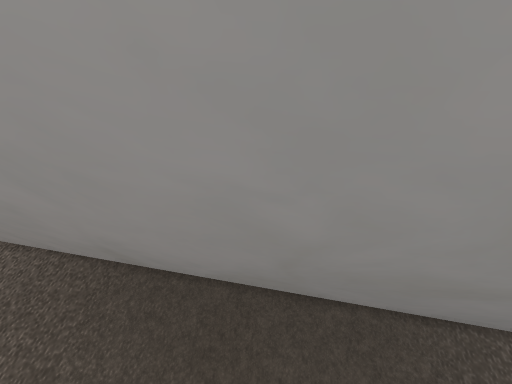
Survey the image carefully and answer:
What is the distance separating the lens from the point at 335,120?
143 millimetres

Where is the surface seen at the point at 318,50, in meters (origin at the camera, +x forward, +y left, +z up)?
(0.109, -0.035, 0.080)

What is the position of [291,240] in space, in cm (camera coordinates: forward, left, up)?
(34.9, -6.4, -8.8)

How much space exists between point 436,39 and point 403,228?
224 millimetres

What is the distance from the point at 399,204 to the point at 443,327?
97.6 centimetres

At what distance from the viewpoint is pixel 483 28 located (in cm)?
9.2

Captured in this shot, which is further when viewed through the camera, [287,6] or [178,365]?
[178,365]

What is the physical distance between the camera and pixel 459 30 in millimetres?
94

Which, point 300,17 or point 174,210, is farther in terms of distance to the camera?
point 174,210

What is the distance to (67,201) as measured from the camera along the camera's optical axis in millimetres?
367

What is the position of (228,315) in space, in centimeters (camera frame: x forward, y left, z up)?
(79.8, 11.4, -51.0)

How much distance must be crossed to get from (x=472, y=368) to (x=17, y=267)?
1.940 meters

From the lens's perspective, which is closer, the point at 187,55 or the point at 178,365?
the point at 187,55

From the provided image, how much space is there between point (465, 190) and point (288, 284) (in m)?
0.624

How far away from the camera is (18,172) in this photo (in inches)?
11.75

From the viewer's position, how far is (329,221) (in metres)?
0.269

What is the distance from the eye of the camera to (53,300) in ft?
2.716

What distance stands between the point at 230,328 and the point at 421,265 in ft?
2.349

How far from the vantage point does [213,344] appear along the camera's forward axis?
2.446 feet

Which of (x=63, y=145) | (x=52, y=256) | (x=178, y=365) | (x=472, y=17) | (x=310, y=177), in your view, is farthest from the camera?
(x=52, y=256)

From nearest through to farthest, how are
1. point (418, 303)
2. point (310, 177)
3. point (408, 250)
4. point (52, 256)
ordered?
1. point (310, 177)
2. point (408, 250)
3. point (418, 303)
4. point (52, 256)

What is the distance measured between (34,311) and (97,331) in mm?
301

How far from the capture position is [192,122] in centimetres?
16.5
